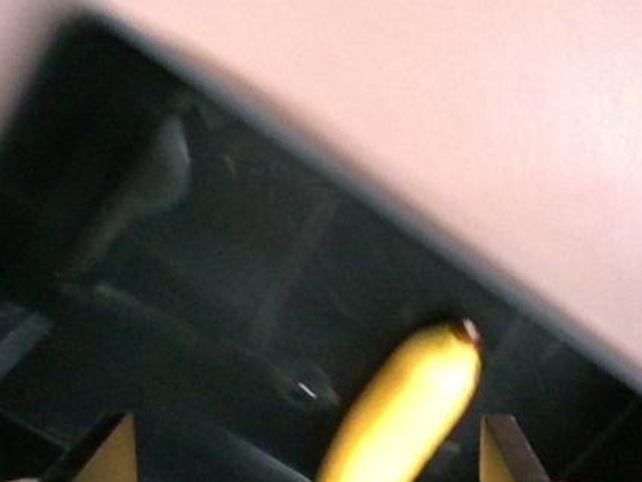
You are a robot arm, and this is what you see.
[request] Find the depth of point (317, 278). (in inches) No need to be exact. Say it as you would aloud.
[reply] twelve inches
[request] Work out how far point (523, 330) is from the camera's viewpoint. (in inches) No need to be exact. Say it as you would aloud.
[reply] twelve inches
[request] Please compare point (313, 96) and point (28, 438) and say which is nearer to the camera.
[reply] point (313, 96)
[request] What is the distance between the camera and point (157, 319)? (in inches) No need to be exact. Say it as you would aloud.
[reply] twelve inches
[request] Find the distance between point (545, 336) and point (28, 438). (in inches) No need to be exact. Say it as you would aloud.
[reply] eleven inches
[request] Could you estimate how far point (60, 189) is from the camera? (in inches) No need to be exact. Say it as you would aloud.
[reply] eleven inches
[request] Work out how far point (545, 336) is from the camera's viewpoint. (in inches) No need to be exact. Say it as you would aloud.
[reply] twelve inches
